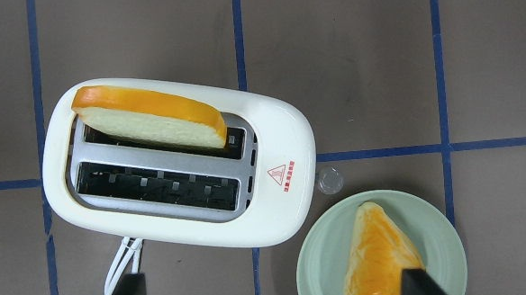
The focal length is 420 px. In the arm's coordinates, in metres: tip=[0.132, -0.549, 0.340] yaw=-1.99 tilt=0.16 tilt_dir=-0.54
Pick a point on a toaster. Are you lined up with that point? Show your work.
Toaster: at (242, 193)
Going straight down, the gripper lands at: (251, 211)
Gap right in the image ≈ -0.007 m
Gap up in the image ≈ 0.013 m
Image right, in the arm's axes = (cos(yaw), sin(yaw)) = (cos(-1.99), sin(-1.99)) = (-0.407, -0.913)
Image up, in the arm's axes = (-sin(yaw), cos(yaw)) = (0.913, -0.407)
Move = gap right × image right + gap up × image up = -0.007 × (-0.407, -0.913) + 0.013 × (0.913, -0.407) = (0.015, 0.001) m
New position = tip + move = (0.132, -0.549) + (0.015, 0.001) = (0.147, -0.548) m
Distance to move = √(0.015² + 0.001²) = 0.015 m
Lined up (within 0.02 m)? 0.015 < 0.02, so yes
